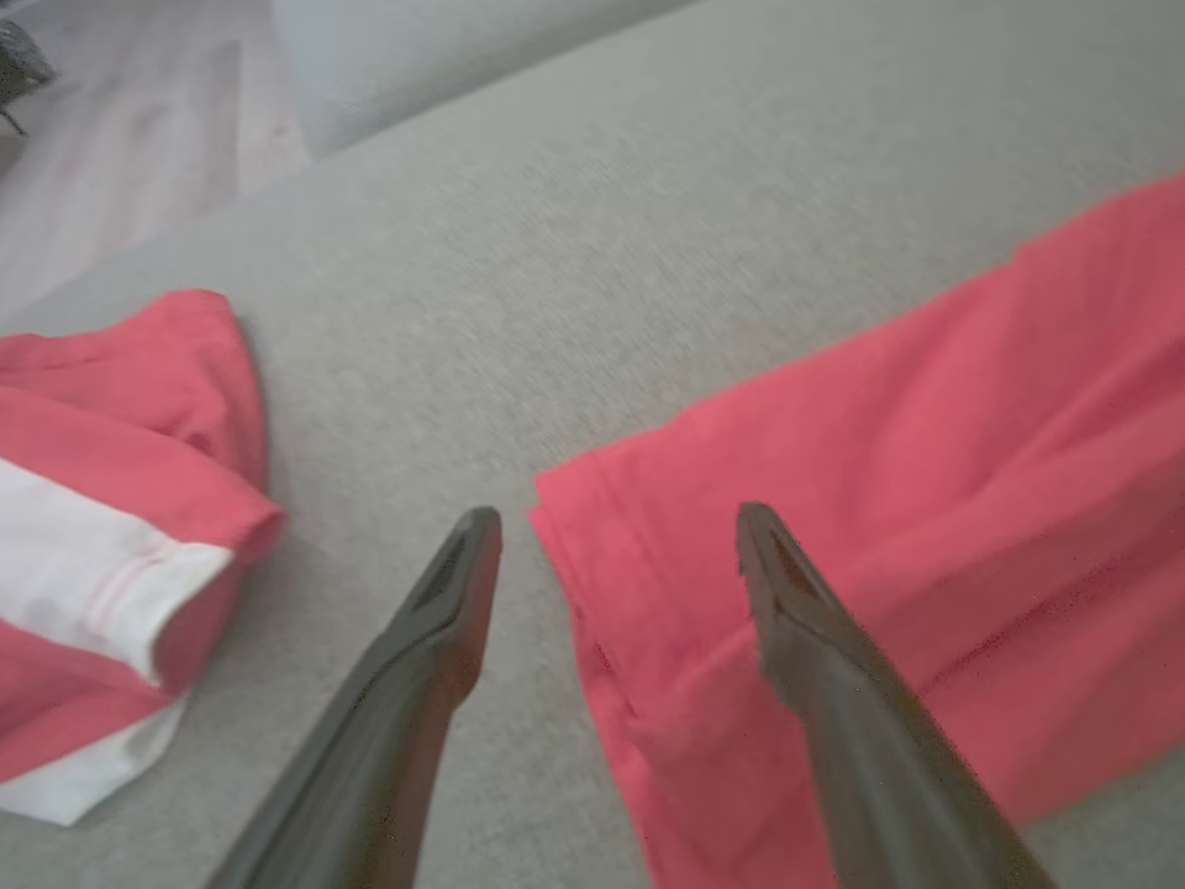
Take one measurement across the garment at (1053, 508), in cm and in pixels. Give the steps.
Physical span ≈ 11.7 cm
Edge pixels: (943, 295), (1175, 744)
Apparent span = √((1175 − 943)² + (744 − 295)²) = 505 px
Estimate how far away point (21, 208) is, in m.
1.388
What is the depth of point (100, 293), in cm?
31.5
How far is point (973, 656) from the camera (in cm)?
12.3
